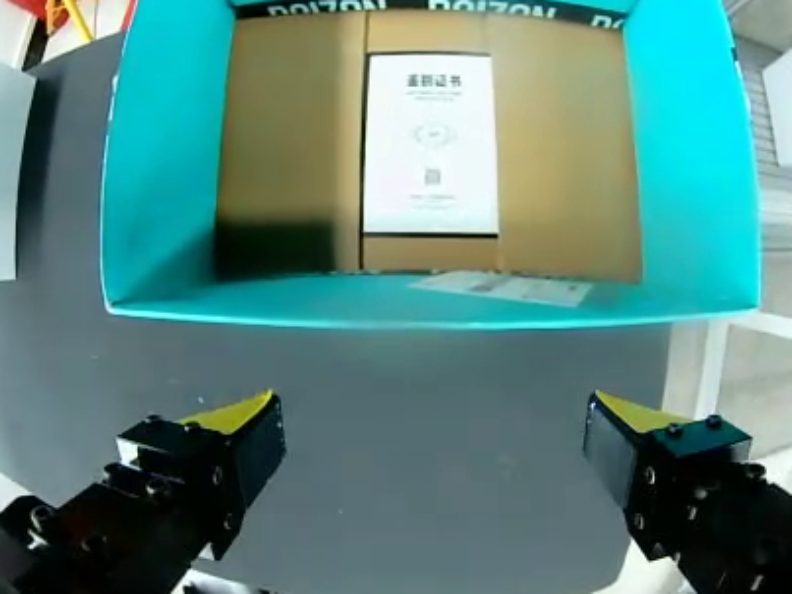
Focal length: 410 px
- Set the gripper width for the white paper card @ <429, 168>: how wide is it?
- 11.2 cm.
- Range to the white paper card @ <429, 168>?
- 34.5 cm.
